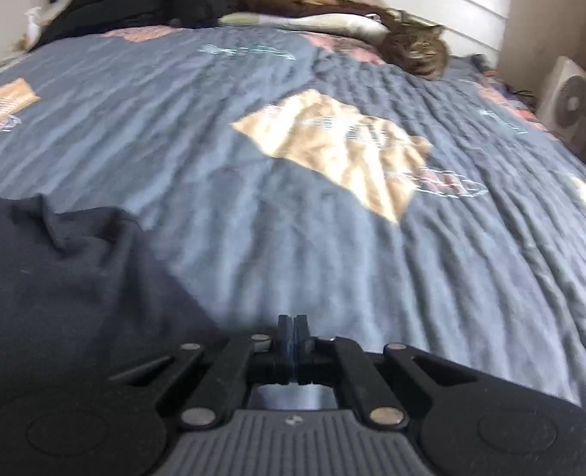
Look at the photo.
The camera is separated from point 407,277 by 20.1 centimeters.
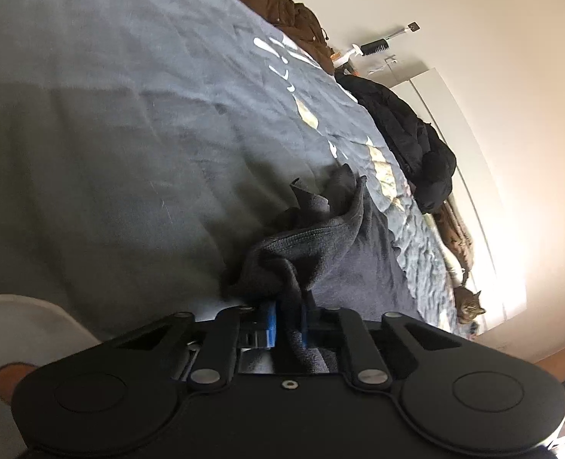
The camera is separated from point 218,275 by 13.2 centimeters.
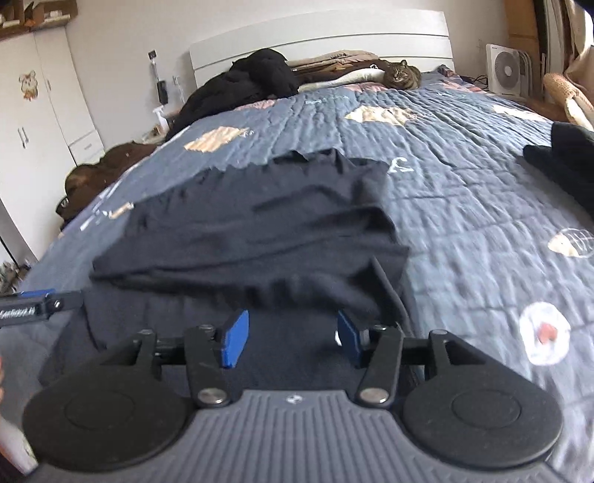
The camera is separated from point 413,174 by 41.7 centimeters.
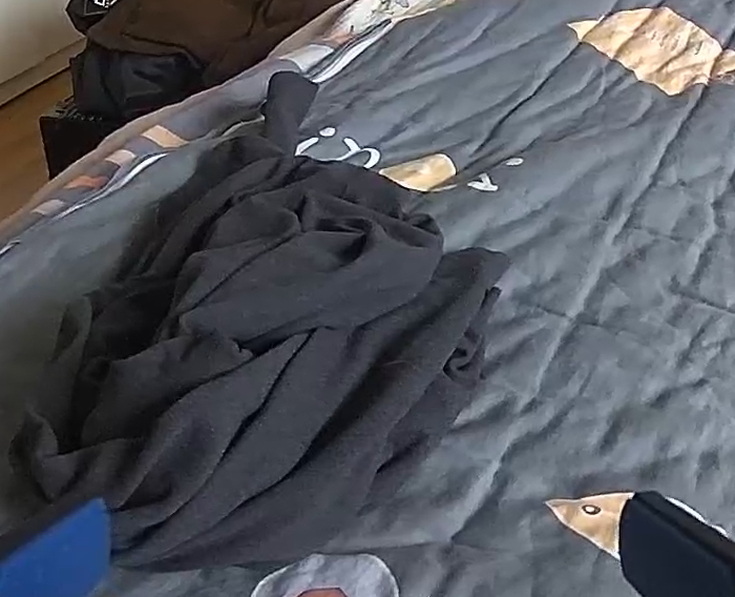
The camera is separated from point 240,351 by 36.8 centimeters.
